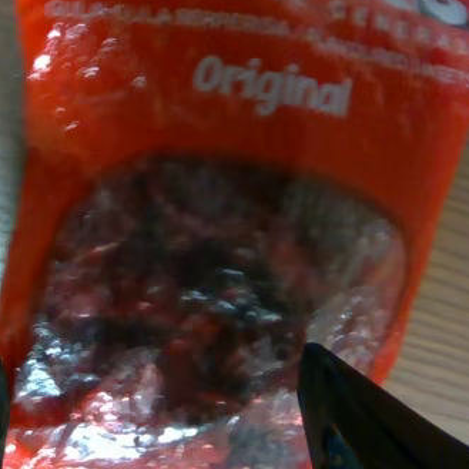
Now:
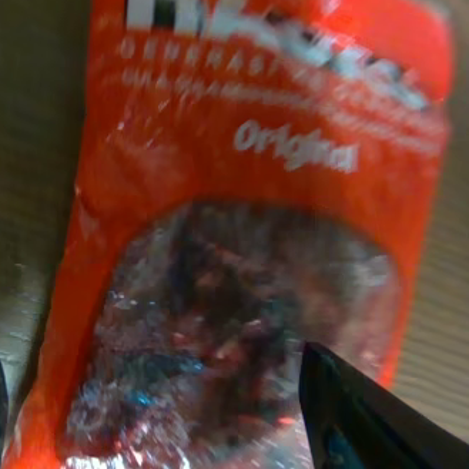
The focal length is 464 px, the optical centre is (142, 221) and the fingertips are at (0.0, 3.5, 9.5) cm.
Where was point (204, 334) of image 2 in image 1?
[167, 305]
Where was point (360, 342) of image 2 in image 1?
[350, 320]
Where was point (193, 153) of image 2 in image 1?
[143, 98]
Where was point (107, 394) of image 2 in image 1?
[60, 362]
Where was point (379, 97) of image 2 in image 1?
[393, 18]
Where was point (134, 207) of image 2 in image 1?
[76, 165]
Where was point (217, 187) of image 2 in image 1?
[174, 139]
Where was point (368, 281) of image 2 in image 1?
[361, 250]
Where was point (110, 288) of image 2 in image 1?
[53, 256]
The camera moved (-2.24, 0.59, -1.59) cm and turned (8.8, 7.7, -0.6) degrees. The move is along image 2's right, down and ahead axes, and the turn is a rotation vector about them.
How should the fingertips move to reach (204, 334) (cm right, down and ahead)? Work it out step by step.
In image 1: (167, 305)
Lens distortion: small
Corrected for the turn = (167, 305) rotated by (-8.8, -7.7, 0.6) degrees = (103, 382)
Parallax in x = 103 − 204 = -101 px
Pixels from centre = 103 − 142 = -39 px
Depth = (focal length × move right − pixels from centre × move ahead) / parallax = (464 × (-2.24) − (-39) × (-1.59)) / (-101) = (-1039.36 − 62.01) / (-101) = -1101.37 / (-101) = 10.9 cm
Right of the camera = (x − centre x) × depth / focal length = (204 − 142) × 10.9 / 464 = 1.5 cm
Down from the camera = (y − centre y) × depth / focal length = (334 − 221) × 10.9 / 464 = 2.7 cm
Offset = (right, down, depth) − fingertips = (1.5, 2.7, 10.9) − (0.0, 3.5, 9.5) = (1.5, -0.8, 1.4) cm
Between the fingers? no
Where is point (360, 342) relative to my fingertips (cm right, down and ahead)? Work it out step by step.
In image 1: (350, 320)
Lens distortion: small
Corrected for the turn = (350, 320) rotated by (-8.8, -7.7, 0.6) degrees = (285, 393)
Parallax in x = 285 − 360 = -75 px
Pixels from centre = 285 − 142 = 143 px
Depth = (focal length × move right − pixels from centre × move ahead) / parallax = (464 × (-2.24) − 143 × (-1.59)) / (-75) = (-1039.36 − (-227.37)) / (-75) = -811.99 / (-75) = 10.8 cm
Right of the camera = (x − centre x) × depth / focal length = (360 − 142) × 10.8 / 464 = 5.1 cm
Down from the camera = (y − centre y) × depth / focal length = (342 − 221) × 10.8 / 464 = 2.8 cm
Offset = (right, down, depth) − fingertips = (5.1, 2.8, 10.8) − (0.0, 3.5, 9.5) = (5.1, -0.7, 1.3) cm
Between the fingers? no
